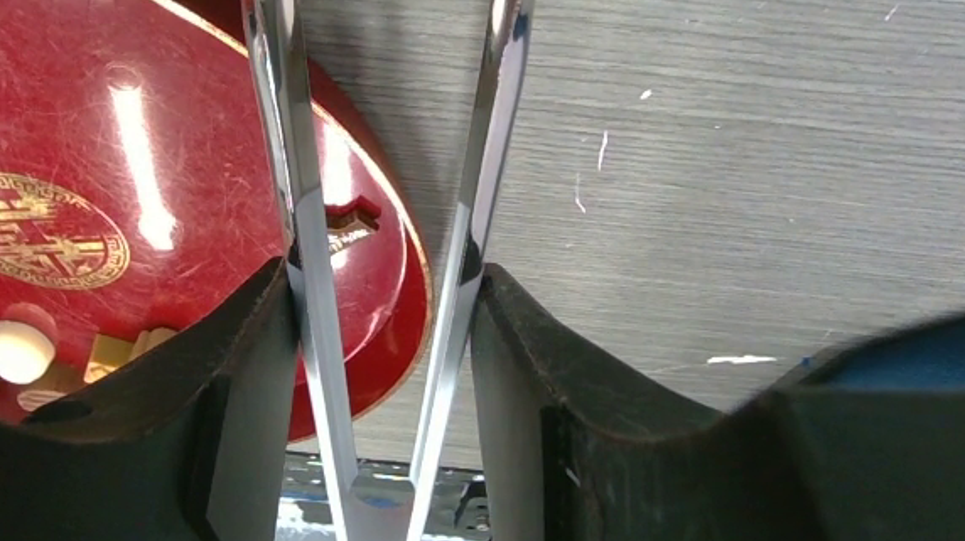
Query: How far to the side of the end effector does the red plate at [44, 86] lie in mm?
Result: left 103
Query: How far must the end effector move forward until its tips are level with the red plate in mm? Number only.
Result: 82
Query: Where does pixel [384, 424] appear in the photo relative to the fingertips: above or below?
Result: below
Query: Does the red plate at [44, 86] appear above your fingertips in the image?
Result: yes
